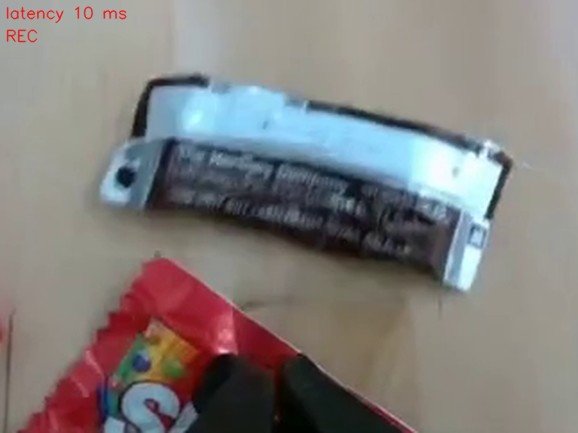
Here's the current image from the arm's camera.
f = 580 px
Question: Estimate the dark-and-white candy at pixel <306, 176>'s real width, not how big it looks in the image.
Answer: My estimate is 0.026 m.

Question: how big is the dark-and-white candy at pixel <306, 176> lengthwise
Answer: It comes to about 0.073 m.

